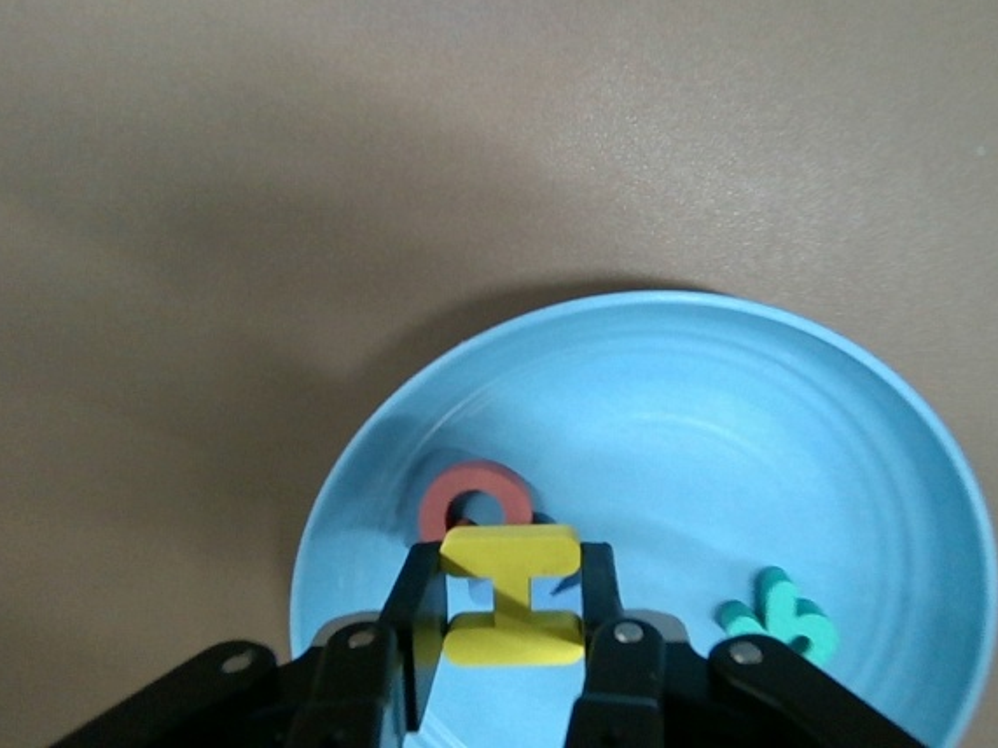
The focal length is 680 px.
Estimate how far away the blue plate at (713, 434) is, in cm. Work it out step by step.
Physical span ≈ 17.7 cm
Opposite edges: (346, 450), (993, 544)
Apparent span = sqrt((993 - 346)^2 + (544 - 450)^2) = 654 px
Distance = focal length * physical span / apparent span = 680 * 17.7 / 654 = 18.4 cm
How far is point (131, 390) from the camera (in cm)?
19.3
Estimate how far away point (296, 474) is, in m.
0.20
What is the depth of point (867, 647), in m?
0.21
